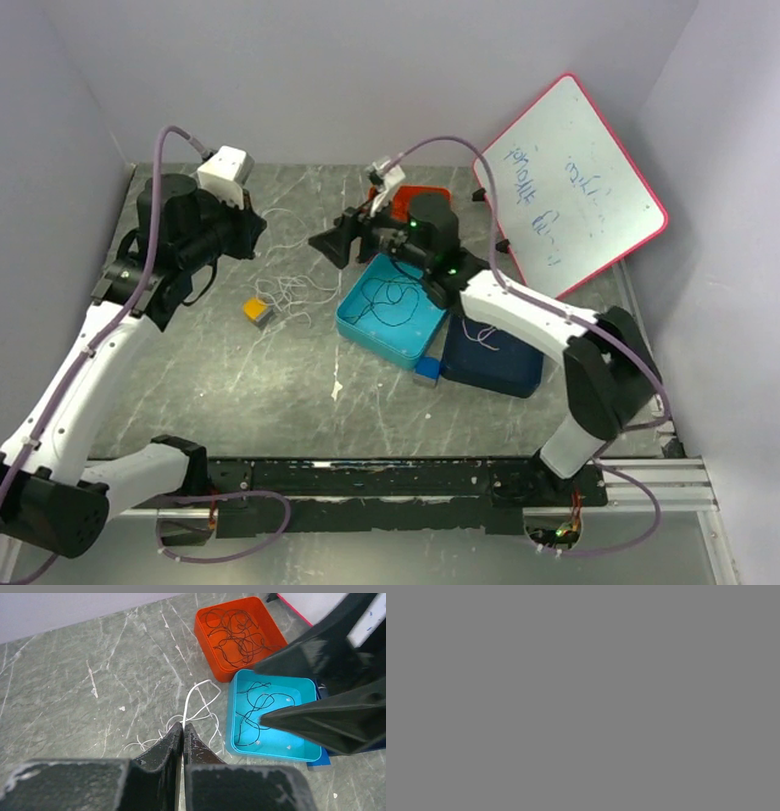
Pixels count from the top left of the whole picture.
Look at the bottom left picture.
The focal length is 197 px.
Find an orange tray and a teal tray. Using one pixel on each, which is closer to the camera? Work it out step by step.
Orange tray: at (204, 643), depth: about 47.5 cm
Teal tray: at (230, 716), depth: about 41.7 cm
Compare the depths: 41.7 < 47.5
Closer: teal tray
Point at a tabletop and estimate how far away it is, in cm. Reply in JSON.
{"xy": [69, 693], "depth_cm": 44.8}
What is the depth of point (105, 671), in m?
0.472
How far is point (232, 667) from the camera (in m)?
0.499
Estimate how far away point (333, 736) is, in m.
0.169
